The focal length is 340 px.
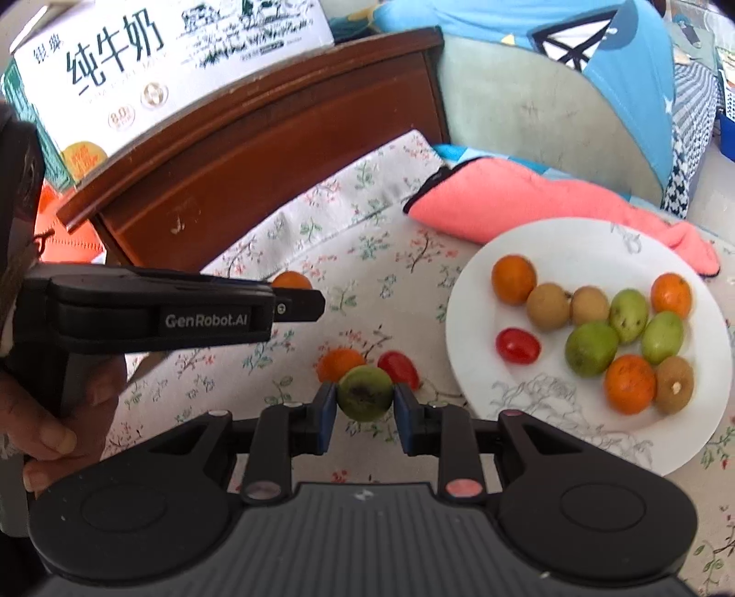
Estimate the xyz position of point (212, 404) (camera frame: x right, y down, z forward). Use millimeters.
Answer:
(-114, 72, 237)

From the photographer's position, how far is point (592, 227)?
22.2 centimetres

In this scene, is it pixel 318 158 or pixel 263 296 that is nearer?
pixel 263 296

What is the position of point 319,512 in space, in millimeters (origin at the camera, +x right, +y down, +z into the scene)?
(-7, 35, 51)

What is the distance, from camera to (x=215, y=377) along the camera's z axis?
25.5 cm

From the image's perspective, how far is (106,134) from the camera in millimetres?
245

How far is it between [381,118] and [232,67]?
0.630ft

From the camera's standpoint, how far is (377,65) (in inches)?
13.03

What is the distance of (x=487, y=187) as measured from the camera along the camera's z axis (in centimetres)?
27.8

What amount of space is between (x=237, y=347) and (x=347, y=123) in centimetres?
27.4

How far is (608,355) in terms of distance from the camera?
0.474ft

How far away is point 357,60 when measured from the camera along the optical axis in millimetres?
303

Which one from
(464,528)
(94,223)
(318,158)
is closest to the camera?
(464,528)

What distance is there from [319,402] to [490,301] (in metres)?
0.148

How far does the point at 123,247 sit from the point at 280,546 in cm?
34.6

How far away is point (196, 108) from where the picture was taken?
247mm

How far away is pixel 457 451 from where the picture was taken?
0.071 meters

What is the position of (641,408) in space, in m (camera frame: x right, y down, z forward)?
(0.142, 0.051, 0.125)

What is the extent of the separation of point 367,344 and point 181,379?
17.0 centimetres

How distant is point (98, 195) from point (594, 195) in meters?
0.443

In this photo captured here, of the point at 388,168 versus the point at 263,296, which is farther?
the point at 388,168

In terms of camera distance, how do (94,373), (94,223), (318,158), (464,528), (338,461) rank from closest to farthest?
1. (464,528)
2. (94,373)
3. (338,461)
4. (94,223)
5. (318,158)
